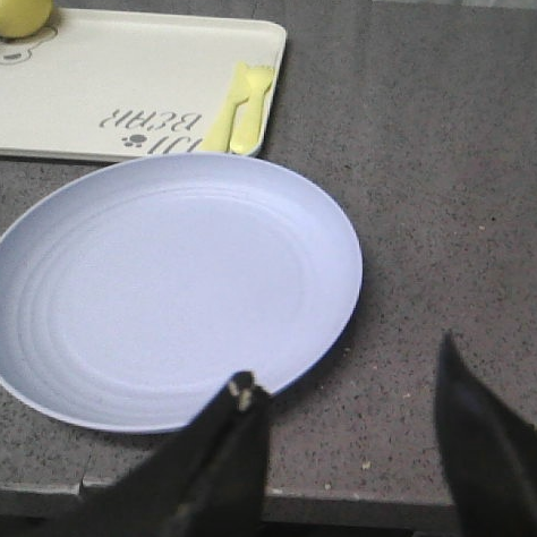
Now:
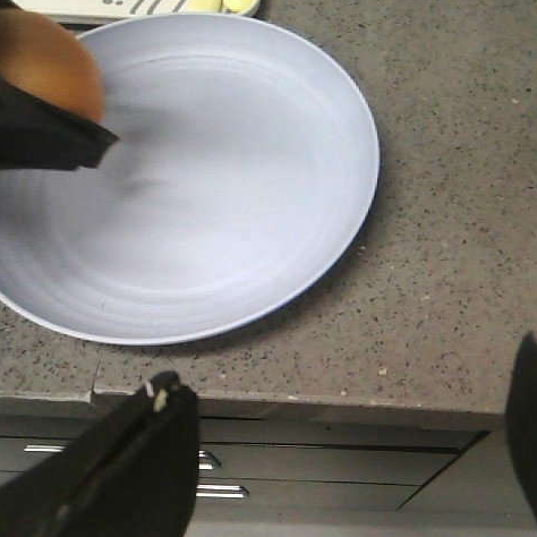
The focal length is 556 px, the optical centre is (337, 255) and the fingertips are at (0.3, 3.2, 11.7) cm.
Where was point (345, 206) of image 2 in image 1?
[330, 313]
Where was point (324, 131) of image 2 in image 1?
[314, 249]
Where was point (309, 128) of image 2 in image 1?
[300, 247]
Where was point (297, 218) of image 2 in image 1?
[286, 322]
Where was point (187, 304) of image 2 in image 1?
[178, 399]
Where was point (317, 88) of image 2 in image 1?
[308, 214]
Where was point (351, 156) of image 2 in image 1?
[337, 269]
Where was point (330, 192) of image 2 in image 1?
[317, 299]
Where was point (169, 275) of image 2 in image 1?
[162, 374]
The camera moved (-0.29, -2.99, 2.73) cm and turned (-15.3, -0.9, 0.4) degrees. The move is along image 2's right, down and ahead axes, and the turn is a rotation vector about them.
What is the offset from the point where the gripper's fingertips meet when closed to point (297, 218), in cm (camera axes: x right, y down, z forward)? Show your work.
Same point in image 1: (286, 322)
Lens distortion: small
Without the rotation = (286, 322) rotated by (15.3, 0.9, -0.4) degrees = (295, 173)
Disparity in y = 173 − 218 = -45 px
Pixels from centre = 173 − 255 = -82 px
Depth = (focal length × move down − pixels from centre × move ahead) ÷ disparity = (556 × (-2.99) − (-82) × 2.73) ÷ (-45) = (-1662.44 − (-223.86)) ÷ (-45) = -1438.58 ÷ (-45) = 32.0 cm
Right of the camera = (x − centre x) × depth ÷ focal length = (297 − 337) × 32.0 ÷ 556 = -2.3 cm
Down from the camera = (y − centre y) × depth ÷ focal length = (218 − 255) × 32.0 ÷ 556 = -2.1 cm
Offset = (right, down, depth) − fingertips = (-2.3, -2.1, 32.0) − (0.3, 3.2, 11.7) = (-2.6, -5.3, 20.3) cm
Between the fingers? no
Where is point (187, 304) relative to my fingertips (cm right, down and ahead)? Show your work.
Same point in image 1: (178, 399)
Lens distortion: small
Without the rotation = (178, 399) rotated by (15.3, 0.9, -0.4) degrees = (193, 248)
Disparity in y = 248 − 304 = -56 px
Pixels from centre = 248 − 255 = -7 px
Depth = (focal length × move down − pixels from centre × move ahead) ÷ disparity = (556 × (-2.99) − (-7) × 2.73) ÷ (-56) = (-1662.44 − (-19.11)) ÷ (-56) = -1643.33 ÷ (-56) = 29.3 cm
Right of the camera = (x − centre x) × depth ÷ focal length = (187 − 337) × 29.3 ÷ 556 = -7.9 cm
Down from the camera = (y − centre y) × depth ÷ focal length = (304 − 255) × 29.3 ÷ 556 = 2.6 cm
Offset = (right, down, depth) − fingertips = (-7.9, 2.6, 29.3) − (0.3, 3.2, 11.7) = (-8.2, -0.6, 17.6) cm
Between the fingers? no
